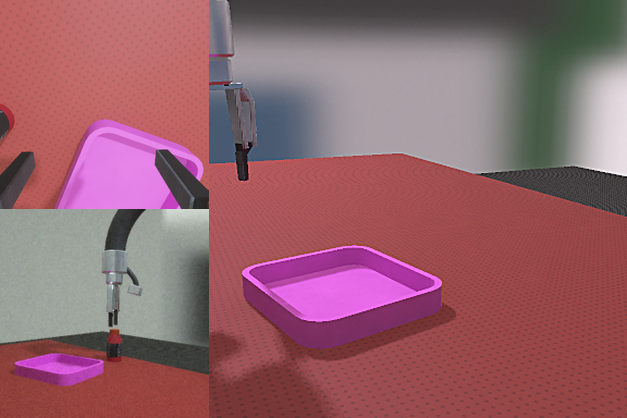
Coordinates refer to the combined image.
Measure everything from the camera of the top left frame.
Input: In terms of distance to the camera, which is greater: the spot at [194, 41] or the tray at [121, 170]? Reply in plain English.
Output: Measured from the camera, the farther of the spot at [194, 41] and the tray at [121, 170] is the tray at [121, 170].
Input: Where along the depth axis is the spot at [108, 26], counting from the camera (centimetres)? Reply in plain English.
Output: The distance from the camera to the spot at [108, 26] is 19.4 centimetres.
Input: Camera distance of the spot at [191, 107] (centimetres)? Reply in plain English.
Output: The spot at [191, 107] is at a depth of 23.5 centimetres.
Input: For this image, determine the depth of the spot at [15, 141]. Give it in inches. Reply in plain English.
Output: The z-distance from the camera to the spot at [15, 141] is 8.5 inches.
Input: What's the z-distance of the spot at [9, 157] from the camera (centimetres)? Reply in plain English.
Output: In this image, the depth of the spot at [9, 157] is roughly 22.1 centimetres.
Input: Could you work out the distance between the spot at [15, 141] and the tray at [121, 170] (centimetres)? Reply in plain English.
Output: Measured in 3D, the distance from the spot at [15, 141] to the tray at [121, 170] is 16.3 centimetres.
